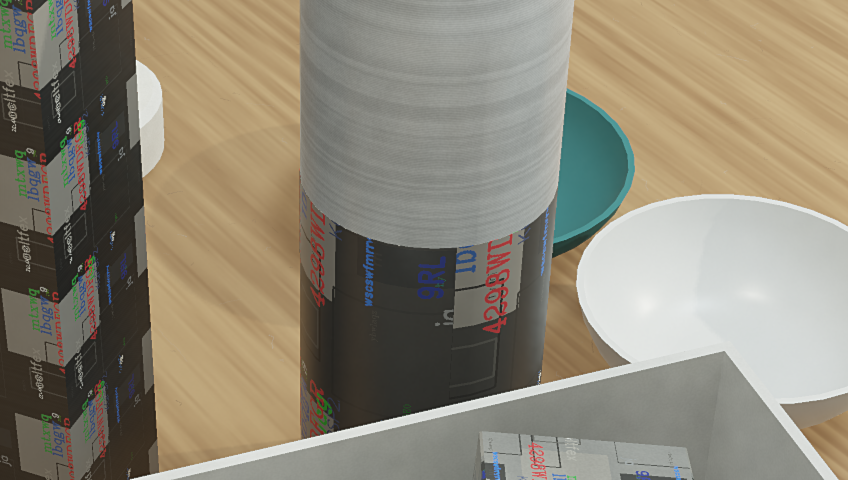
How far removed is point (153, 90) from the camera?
96.6 centimetres

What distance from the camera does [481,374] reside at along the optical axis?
2.338 ft

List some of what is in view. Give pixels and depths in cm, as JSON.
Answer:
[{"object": "bowl", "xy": [727, 292], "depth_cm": 89.9}]

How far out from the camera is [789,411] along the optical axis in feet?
2.60

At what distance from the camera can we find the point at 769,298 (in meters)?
0.90

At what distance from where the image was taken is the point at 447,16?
24.70 inches

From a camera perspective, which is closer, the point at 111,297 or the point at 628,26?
the point at 111,297

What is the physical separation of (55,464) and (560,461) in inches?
7.19

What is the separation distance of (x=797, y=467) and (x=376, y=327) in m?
0.15

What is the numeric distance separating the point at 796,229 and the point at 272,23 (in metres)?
0.33

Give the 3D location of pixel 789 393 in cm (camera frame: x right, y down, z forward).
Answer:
(15.0, 6.3, 85.5)

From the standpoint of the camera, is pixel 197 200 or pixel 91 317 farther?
pixel 197 200

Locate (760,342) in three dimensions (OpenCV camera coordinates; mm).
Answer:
(142, 43, 881)

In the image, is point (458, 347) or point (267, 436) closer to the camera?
point (458, 347)

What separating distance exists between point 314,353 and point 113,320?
0.235 ft

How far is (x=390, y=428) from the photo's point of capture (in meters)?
0.66

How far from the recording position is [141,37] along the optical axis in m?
1.07

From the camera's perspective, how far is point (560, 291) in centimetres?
91.1
